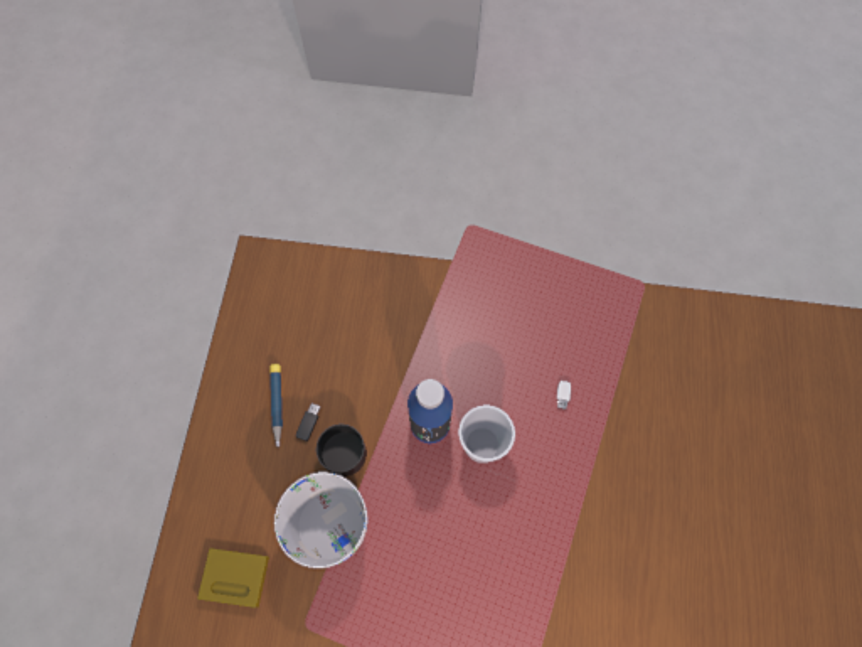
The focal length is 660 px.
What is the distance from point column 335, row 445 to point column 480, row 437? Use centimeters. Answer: 18.9 cm
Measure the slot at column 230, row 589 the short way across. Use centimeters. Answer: 1.4 cm
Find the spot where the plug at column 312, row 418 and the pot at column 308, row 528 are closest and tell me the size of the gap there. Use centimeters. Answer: 6.7 cm
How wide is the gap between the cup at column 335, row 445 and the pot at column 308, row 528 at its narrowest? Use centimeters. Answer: 1.1 cm
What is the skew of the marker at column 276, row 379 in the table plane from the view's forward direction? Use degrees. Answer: 7°
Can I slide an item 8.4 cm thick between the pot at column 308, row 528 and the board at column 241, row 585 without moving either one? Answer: no
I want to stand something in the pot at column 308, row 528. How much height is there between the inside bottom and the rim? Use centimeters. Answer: 8.6 cm
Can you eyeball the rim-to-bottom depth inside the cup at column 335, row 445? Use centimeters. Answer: 4.1 cm
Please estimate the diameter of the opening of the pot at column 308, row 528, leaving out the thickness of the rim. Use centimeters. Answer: 10.1 cm
